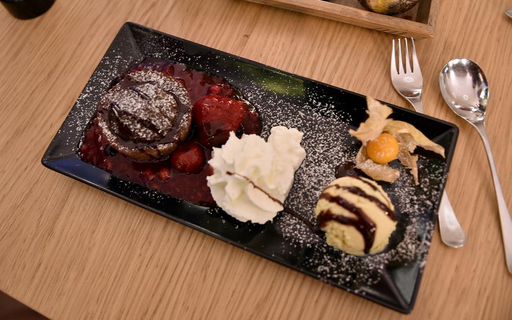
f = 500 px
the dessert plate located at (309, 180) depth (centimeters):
40
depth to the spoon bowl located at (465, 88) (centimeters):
41
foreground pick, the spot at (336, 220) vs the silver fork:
spot at (336, 220)
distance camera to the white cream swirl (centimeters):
38
